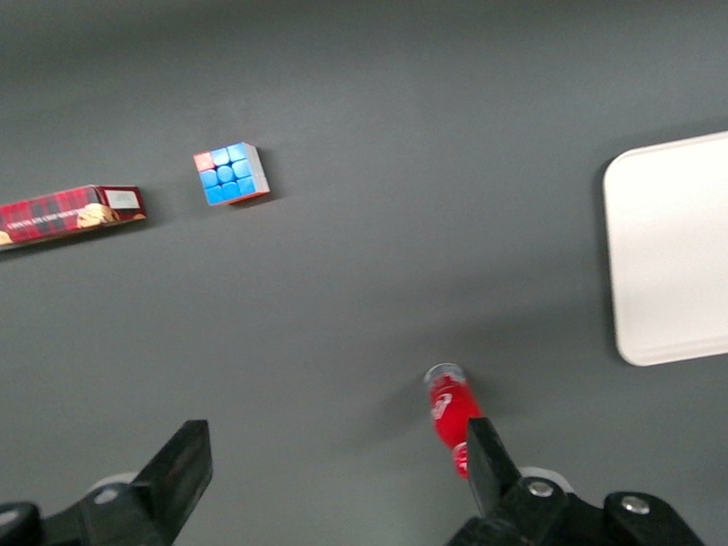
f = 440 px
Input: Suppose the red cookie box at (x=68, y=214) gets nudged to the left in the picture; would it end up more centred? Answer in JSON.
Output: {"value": "no"}
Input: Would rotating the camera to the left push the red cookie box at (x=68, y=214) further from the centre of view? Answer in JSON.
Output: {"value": "no"}
